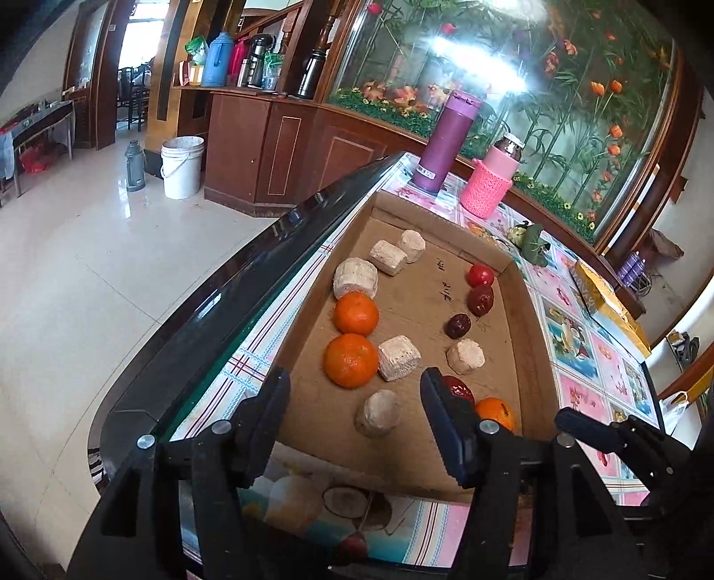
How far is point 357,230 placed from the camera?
27.7 cm

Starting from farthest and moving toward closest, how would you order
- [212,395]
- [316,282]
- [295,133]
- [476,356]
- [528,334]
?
[295,133] > [528,334] > [476,356] > [316,282] > [212,395]

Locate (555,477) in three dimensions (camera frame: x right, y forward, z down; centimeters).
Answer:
(5.4, 4.7, 4.8)

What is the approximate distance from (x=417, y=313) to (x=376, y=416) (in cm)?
11.8

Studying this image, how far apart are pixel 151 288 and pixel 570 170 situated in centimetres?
220.5

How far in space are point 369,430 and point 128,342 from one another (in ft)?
3.614

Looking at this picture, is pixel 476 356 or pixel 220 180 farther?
pixel 220 180

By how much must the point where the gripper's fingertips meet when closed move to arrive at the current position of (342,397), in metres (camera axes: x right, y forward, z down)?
(-0.008, 0.032, 0.025)

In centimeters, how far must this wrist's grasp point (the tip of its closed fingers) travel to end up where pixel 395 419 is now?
4.0

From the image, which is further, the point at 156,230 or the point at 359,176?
the point at 156,230

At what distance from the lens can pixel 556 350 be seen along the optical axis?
11.17 inches

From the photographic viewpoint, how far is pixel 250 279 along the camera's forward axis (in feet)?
0.684

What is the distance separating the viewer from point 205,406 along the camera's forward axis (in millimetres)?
131

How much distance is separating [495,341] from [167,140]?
2.203 meters

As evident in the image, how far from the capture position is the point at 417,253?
27.6 centimetres

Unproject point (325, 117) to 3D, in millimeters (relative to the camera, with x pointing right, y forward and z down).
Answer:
(-157, 1186, -945)

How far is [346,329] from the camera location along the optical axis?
0.602 ft

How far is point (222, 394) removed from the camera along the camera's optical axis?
0.141 metres

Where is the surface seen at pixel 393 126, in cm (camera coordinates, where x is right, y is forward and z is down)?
(18.8, 115.8, -86.1)

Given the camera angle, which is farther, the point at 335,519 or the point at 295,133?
the point at 295,133

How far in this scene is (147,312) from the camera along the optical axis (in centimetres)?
90.4

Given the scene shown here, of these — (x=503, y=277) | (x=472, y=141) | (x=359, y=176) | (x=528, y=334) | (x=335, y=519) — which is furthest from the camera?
(x=472, y=141)

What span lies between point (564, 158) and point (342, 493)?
5.532 feet

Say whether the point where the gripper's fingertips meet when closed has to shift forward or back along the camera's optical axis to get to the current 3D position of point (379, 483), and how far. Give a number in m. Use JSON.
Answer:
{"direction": "back", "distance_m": 0.029}

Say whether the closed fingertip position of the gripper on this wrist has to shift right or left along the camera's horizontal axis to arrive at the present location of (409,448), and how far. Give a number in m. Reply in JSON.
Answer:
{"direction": "right", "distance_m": 0.034}

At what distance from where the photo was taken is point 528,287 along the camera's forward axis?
36.5 centimetres

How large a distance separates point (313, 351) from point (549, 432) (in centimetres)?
19.3
